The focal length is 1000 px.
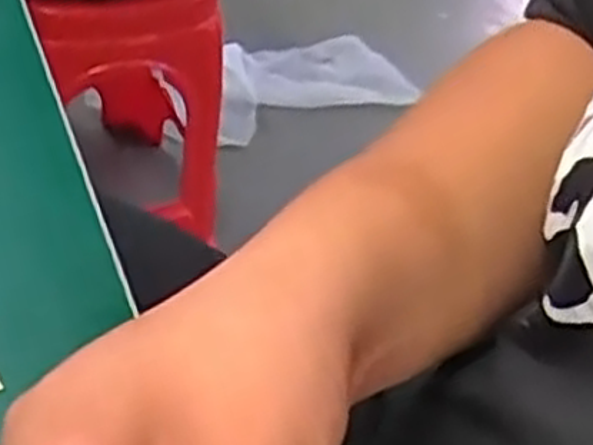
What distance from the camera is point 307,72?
1.809 metres

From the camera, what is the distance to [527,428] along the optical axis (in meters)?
0.300

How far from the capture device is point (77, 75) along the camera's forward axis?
3.616 feet

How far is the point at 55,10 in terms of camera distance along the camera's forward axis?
1.046m

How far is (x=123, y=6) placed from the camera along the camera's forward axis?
1088mm

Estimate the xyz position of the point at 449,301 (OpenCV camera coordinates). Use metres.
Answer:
(0.046, 0.025, 0.329)

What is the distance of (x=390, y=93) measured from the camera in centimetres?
184.5

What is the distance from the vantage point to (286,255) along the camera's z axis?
0.908ft

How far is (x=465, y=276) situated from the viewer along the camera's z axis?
13.05 inches

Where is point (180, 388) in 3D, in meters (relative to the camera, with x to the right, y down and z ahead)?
(-0.028, 0.039, 0.237)

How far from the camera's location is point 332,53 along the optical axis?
6.004ft
